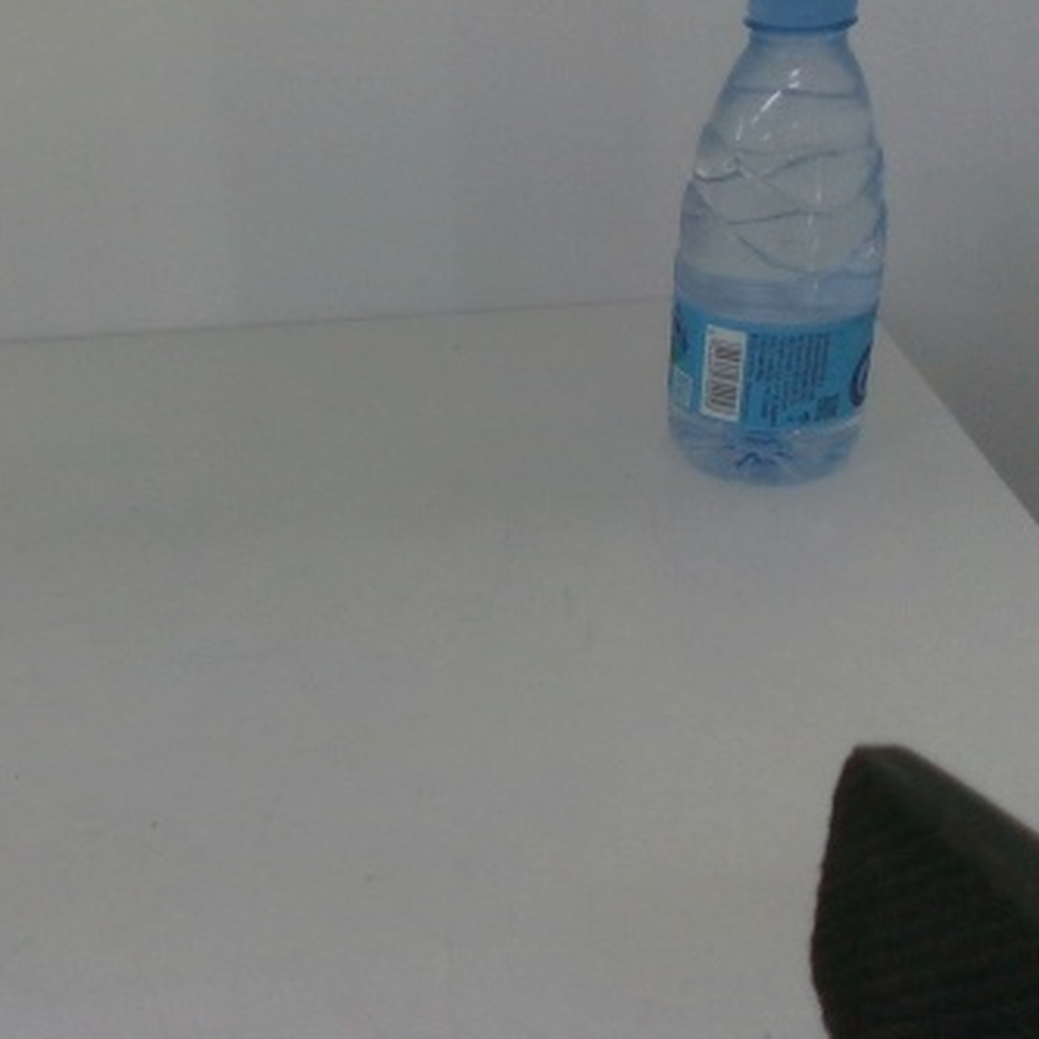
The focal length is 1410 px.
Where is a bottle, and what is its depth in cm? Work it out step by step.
Position in the image: (778, 263)
Edges: (686, 212), (885, 230)
Size in pixels = sqrt((885 - 686)^2 + (230 - 212)^2) = 200 px
Physical size ≈ 6.1 cm
Depth = focal length * physical size / size in pixels = 1410 * 6.1 / 200 = 43.0 cm
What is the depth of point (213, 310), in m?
0.639
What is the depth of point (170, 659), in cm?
42.4
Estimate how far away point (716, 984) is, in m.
0.312
